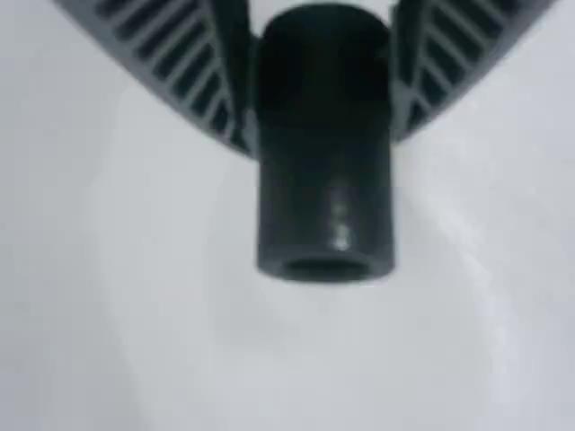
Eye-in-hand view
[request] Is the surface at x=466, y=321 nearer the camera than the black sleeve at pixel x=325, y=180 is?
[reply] no
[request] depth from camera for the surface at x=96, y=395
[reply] approx. 0.207 m
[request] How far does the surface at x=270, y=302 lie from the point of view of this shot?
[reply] approx. 0.203 m
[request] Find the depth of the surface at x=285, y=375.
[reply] approx. 0.213 m
